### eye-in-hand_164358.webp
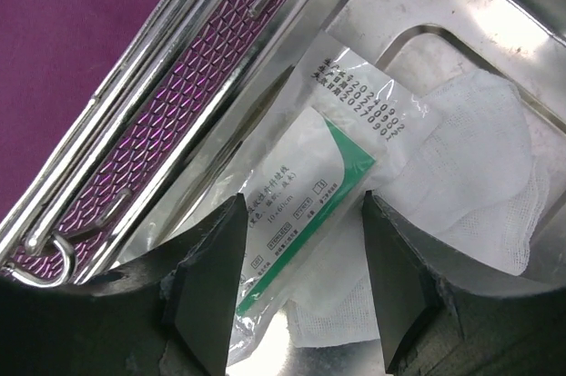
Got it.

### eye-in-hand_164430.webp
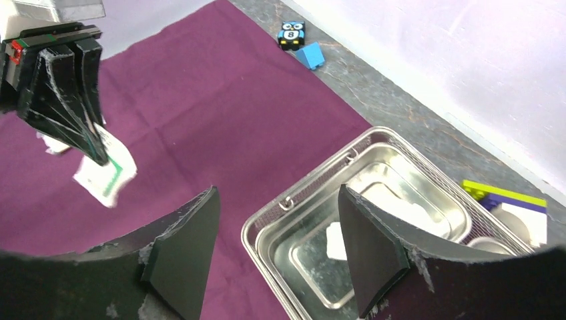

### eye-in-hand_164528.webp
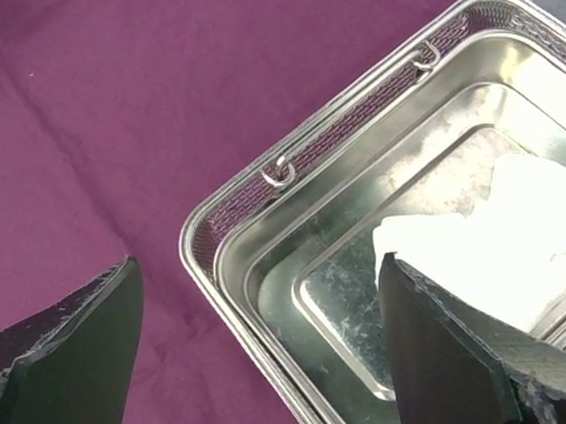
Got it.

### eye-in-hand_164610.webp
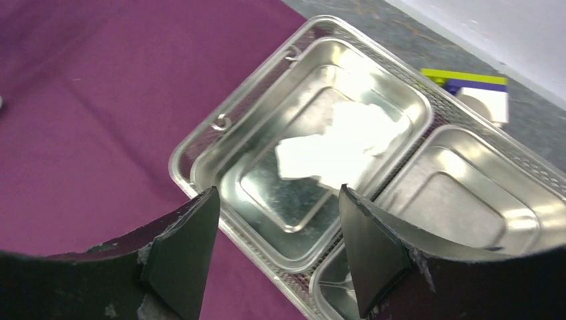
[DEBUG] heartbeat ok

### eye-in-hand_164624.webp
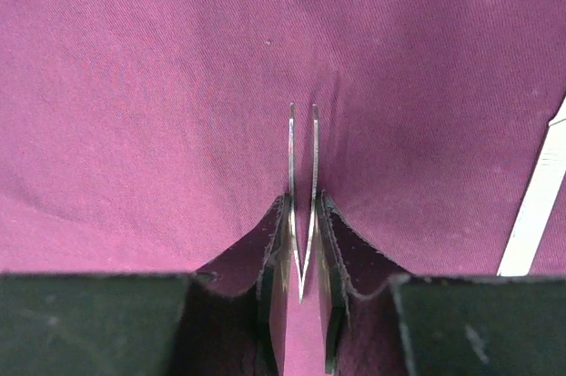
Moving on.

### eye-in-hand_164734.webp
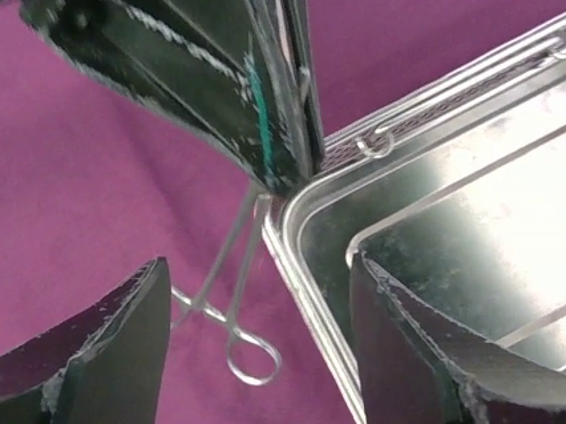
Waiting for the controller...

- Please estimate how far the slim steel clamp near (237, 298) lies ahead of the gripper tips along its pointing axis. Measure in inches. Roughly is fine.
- Ignoring sideways offset, the slim steel clamp near (237, 298) is ahead of the fingertips along the gripper's pointing direction by 4 inches.
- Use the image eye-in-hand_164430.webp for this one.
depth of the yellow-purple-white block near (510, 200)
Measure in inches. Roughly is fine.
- The yellow-purple-white block near (510, 200) lies at roughly 14 inches from the camera.
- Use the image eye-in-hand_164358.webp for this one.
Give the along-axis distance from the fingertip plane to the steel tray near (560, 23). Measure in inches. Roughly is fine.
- Looking down the gripper's axis, the fingertips are behind the steel tray near (560, 23) by 2 inches.
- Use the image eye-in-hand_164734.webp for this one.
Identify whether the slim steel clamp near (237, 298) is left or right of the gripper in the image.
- The lateral correction needed for the slim steel clamp near (237, 298) is to the left.
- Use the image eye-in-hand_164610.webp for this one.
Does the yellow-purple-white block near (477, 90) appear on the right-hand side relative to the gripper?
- Yep.
